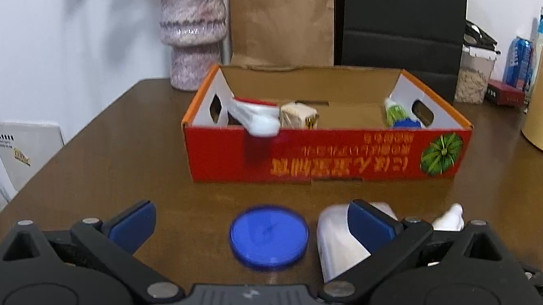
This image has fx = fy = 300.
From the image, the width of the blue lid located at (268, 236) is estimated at 6.6 centimetres.
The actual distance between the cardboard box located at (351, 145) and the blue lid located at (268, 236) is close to 12.8 centimetres.
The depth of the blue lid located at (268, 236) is 24.3 centimetres.
